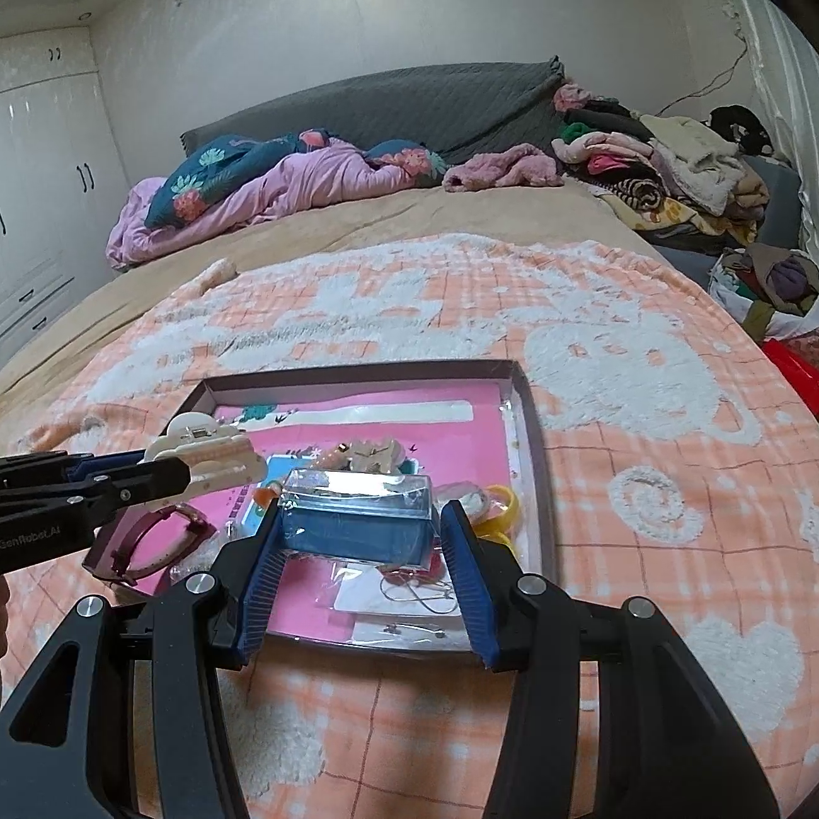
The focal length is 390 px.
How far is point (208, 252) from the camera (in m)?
1.144
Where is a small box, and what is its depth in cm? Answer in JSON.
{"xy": [360, 513], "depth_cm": 10.0}
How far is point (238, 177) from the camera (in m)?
1.258
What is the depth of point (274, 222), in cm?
127.4
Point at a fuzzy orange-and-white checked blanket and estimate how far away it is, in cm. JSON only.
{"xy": [652, 390], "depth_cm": 28.2}
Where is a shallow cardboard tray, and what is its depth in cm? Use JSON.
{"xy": [526, 403], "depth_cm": 26.5}
